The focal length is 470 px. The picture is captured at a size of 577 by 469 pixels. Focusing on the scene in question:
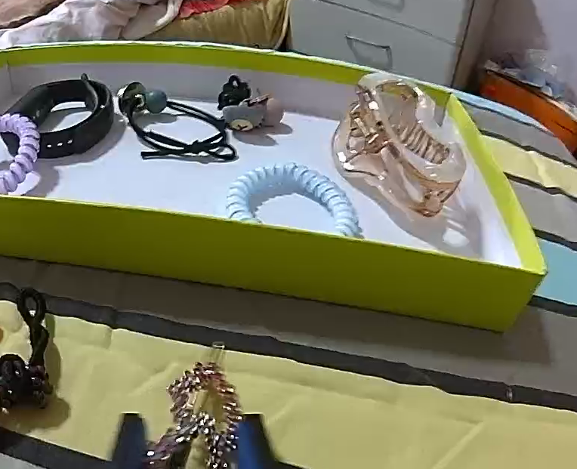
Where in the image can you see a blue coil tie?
(291, 199)

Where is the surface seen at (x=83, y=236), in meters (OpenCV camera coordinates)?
(-0.068, -0.001, 0.145)

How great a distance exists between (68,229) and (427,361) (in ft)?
0.429

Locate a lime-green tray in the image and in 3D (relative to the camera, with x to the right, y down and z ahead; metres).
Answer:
[191, 250], at (-0.031, 0.005, 0.148)

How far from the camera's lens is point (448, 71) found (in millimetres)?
883

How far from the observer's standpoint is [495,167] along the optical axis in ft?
0.660

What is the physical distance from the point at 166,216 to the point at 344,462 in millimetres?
90

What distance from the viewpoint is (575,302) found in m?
0.194

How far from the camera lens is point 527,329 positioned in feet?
0.570

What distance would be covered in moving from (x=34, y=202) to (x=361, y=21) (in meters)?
0.936

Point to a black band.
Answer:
(68, 115)

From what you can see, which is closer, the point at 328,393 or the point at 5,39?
the point at 328,393

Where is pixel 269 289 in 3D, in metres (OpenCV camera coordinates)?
(-0.006, 0.019, 0.160)

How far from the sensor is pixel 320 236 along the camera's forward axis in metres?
0.141

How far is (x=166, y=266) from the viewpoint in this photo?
0.155 meters

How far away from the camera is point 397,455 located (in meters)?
0.125

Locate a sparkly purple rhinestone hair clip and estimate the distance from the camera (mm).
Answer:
[194,456], 112 mm

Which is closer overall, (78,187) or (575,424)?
(575,424)

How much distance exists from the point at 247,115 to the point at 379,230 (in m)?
0.087

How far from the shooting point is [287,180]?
204mm

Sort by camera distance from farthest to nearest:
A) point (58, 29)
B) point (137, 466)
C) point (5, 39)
point (58, 29) → point (5, 39) → point (137, 466)
